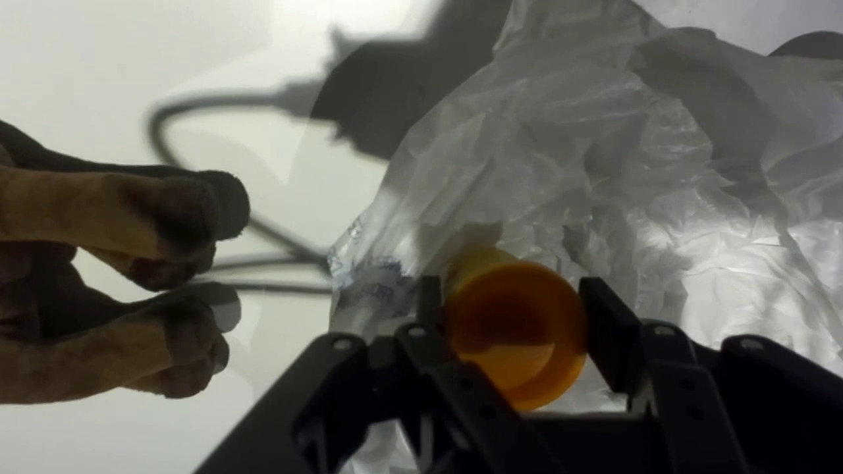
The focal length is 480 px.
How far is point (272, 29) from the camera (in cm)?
18.2
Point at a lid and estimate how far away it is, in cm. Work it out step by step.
Pixel: (516, 345)
Edges: (451, 262), (576, 379)
Apparent span = √((576 - 451)² + (379 - 262)²) = 171 px
Actual span ≈ 5.9 cm
Distance from the camera = focal length · actual span / apparent span = 480 · 5.9 / 171 = 16.6 cm
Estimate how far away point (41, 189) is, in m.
0.163
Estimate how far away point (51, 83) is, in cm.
18.7
